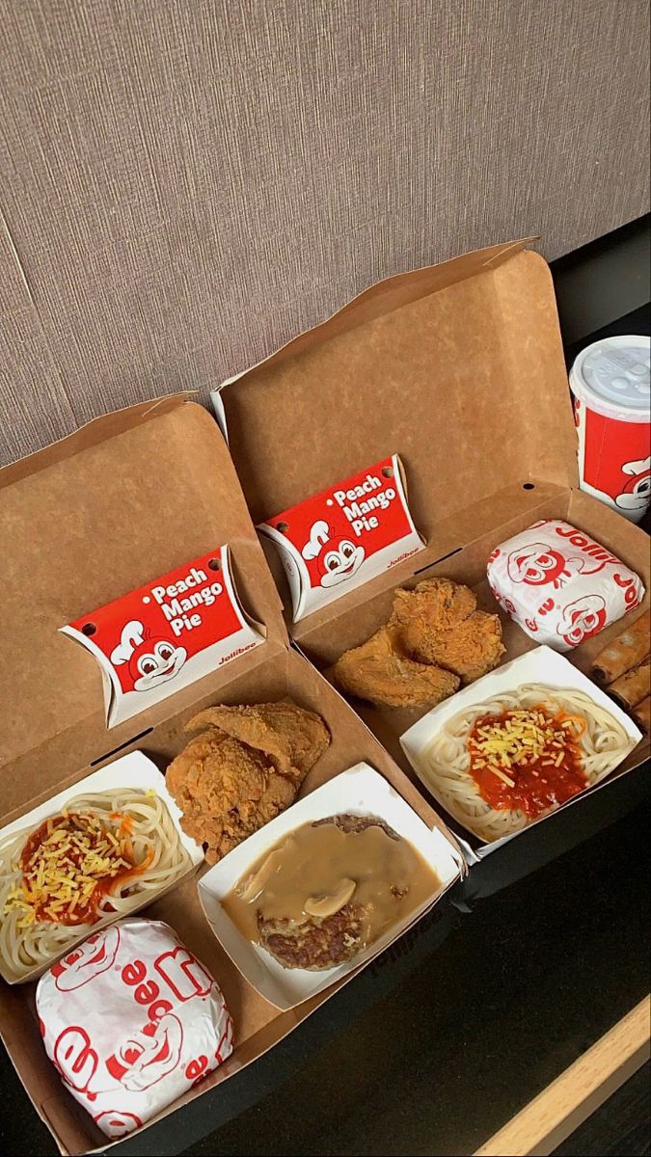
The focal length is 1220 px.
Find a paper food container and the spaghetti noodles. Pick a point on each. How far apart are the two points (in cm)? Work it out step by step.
Paper food container: at (309, 810), depth: about 66.7 cm
Spaghetti noodles: at (522, 756), depth: about 68.9 cm
Difference in the image plane: about 12.2 cm
Depth difference = 68.9 - 66.7 = 2.2 cm
Total distance = sqrt(difference in the image plane^2 + depth difference^2) = sqrt(12.2^2 + 2.2^2) = 12.4 cm
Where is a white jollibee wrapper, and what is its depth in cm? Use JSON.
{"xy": [131, 1023], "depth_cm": 57.3}
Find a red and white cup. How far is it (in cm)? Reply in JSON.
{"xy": [614, 421], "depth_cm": 75.1}
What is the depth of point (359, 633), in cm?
76.5
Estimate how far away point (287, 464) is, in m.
0.724
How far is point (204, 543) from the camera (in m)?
0.704
